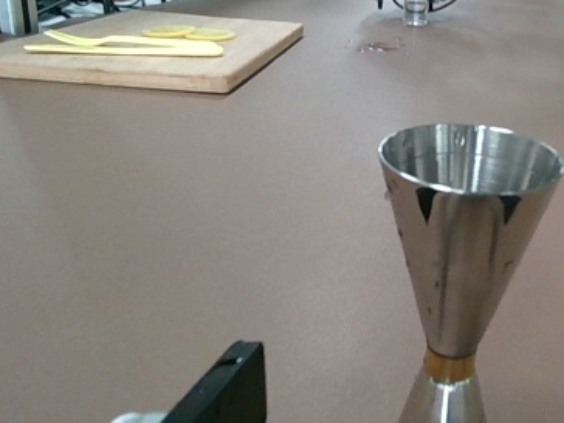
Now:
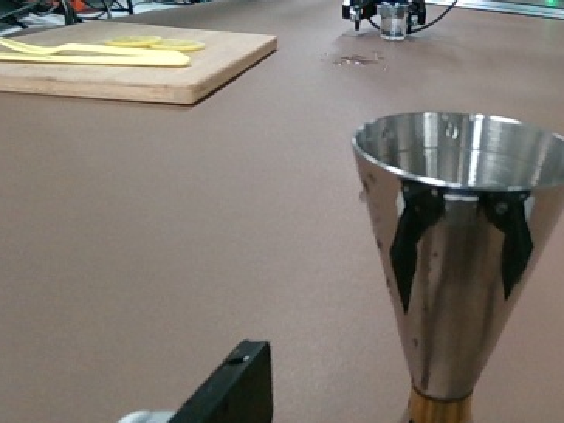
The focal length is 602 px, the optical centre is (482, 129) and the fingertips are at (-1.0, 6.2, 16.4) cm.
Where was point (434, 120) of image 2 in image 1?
[445, 130]
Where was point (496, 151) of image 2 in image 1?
[495, 156]
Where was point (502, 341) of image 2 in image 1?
[503, 313]
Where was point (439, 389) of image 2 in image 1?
[448, 348]
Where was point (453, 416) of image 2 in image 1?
[459, 370]
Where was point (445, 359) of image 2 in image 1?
[453, 324]
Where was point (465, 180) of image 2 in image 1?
[470, 181]
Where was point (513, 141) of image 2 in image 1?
[509, 148]
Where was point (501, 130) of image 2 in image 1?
[499, 139]
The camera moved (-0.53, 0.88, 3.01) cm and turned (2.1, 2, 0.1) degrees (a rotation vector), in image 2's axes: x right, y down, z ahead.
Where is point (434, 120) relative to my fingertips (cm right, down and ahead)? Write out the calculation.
In image 1: (445, 130)
Lens distortion: small
Corrected for the turn = (445, 130) rotated by (-2.1, -2, -0.1) degrees = (424, 152)
Disparity in y = 152 - 120 = 32 px
Pixels from centre = 152 - 129 = 23 px
Depth = (focal length * move down - pixels from centre * move ahead) / disparity = (602 * 0.88 - 23 * 3.01) / 32 = (529.76 - 69.23) / 32 = 460.53 / 32 = 14.4 cm
Right of the camera = (x - centre x) * depth / focal length = (434 - 482) * 14.4 / 602 = -1.1 cm
Down from the camera = (y - centre y) * depth / focal length = (120 - 129) * 14.4 / 602 = -0.2 cm
From the fingertips = (right, down, depth) - fingertips = (-1.1, -0.2, 14.4) - (-1.0, 6.2, 16.4) = (-0.1, -6.4, -2.0) cm
Between the fingers? no
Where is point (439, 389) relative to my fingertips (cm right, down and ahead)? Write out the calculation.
In image 1: (448, 348)
Lens distortion: small
Corrected for the turn = (448, 348) rotated by (-2.1, -2, -0.1) degrees = (427, 374)
Disparity in y = 374 - 389 = -15 px
Pixels from centre = 374 - 129 = 245 px
Depth = (focal length * move down - pixels from centre * move ahead) / disparity = (602 * 0.88 - 245 * 3.01) / (-15) = (529.76 - 737.45) / (-15) = -207.69 / (-15) = 13.8 cm
Right of the camera = (x - centre x) * depth / focal length = (439 - 482) * 13.8 / 602 = -1.0 cm
Down from the camera = (y - centre y) * depth / focal length = (389 - 129) * 13.8 / 602 = 6.0 cm
From the fingertips = (right, down, depth) - fingertips = (-1.0, 6.0, 13.8) - (-1.0, 6.2, 16.4) = (0.0, -0.2, -2.6) cm
Between the fingers? maybe
